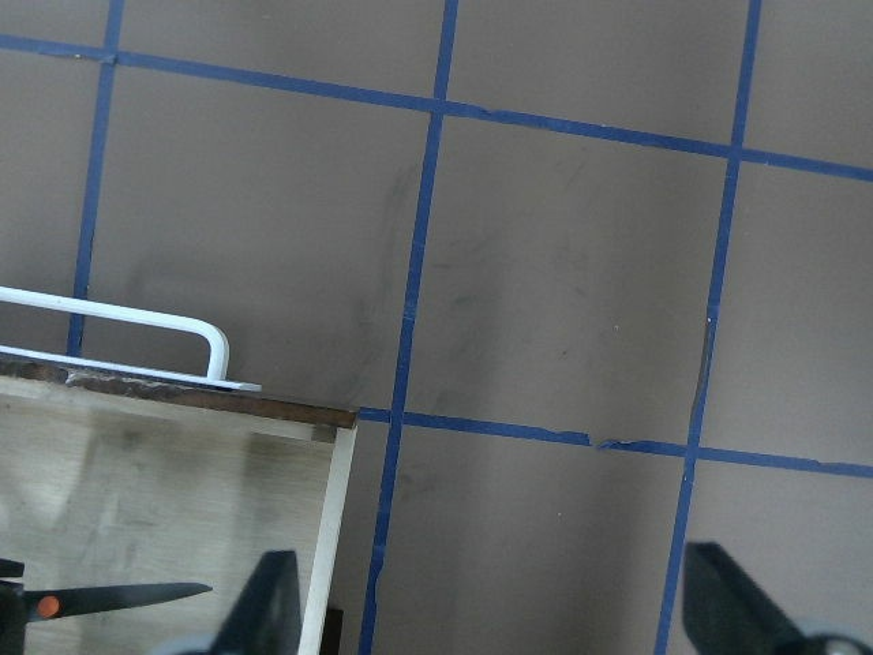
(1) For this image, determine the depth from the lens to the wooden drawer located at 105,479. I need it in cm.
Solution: approx. 36.8 cm
